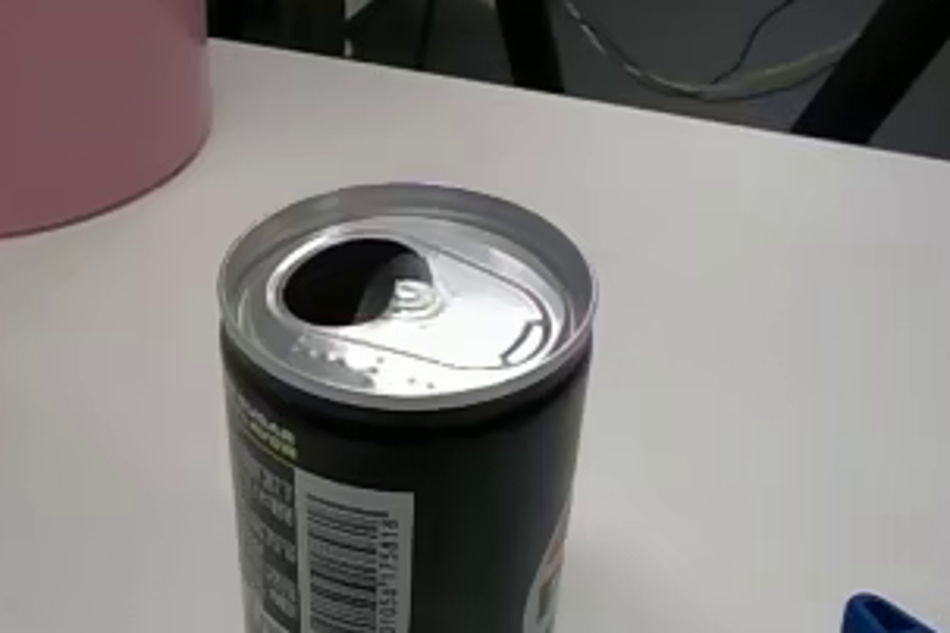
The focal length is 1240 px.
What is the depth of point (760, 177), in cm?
40.3
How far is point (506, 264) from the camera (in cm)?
17.6
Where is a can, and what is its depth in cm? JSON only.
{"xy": [402, 418], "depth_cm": 15.1}
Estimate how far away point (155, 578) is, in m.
0.260
